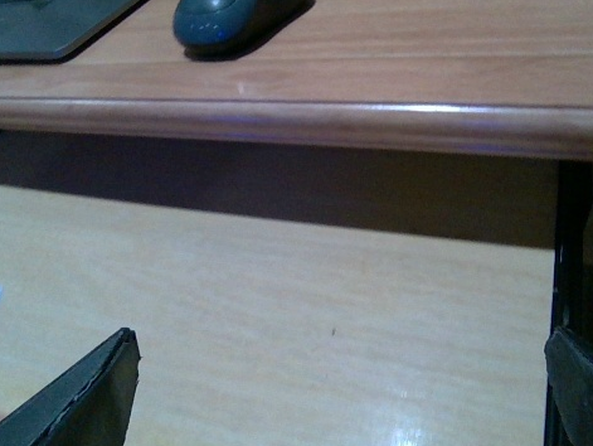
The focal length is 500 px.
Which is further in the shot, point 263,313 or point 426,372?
point 263,313

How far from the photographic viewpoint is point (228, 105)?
0.864 ft

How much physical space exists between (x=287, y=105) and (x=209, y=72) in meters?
0.070

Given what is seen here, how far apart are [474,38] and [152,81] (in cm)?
18.3

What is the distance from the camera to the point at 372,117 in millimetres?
232

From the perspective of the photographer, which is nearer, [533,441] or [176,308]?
[533,441]

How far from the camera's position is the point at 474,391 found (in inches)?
8.05

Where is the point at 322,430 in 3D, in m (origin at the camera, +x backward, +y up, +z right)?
(-0.205, -0.086, 0.011)

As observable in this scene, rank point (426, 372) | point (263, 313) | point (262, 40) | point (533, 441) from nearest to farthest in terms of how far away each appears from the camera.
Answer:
point (533, 441)
point (426, 372)
point (263, 313)
point (262, 40)

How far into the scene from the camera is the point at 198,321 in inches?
10.33

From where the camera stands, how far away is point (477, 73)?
23.6cm

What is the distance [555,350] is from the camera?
0.098m

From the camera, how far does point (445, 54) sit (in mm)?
255

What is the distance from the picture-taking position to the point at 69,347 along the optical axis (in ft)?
0.873

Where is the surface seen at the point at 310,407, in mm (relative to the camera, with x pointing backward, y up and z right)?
(-214, -79, 6)

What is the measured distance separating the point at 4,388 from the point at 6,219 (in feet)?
0.517

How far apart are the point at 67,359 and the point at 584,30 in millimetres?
311

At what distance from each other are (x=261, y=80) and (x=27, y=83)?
17.6 centimetres

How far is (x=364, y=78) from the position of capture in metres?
0.253

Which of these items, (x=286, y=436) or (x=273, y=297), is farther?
(x=273, y=297)

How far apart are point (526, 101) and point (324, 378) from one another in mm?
149

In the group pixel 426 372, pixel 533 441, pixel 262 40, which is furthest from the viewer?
pixel 262 40

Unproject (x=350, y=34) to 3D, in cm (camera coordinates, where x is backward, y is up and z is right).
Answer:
(-29.4, 11.0, 3.2)
